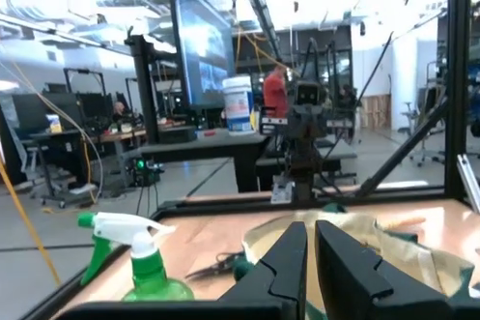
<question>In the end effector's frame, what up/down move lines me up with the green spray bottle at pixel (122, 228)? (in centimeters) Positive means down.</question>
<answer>9.4</answer>
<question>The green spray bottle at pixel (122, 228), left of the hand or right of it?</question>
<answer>left</answer>
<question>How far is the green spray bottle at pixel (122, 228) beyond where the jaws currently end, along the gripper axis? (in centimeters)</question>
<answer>16.8</answer>
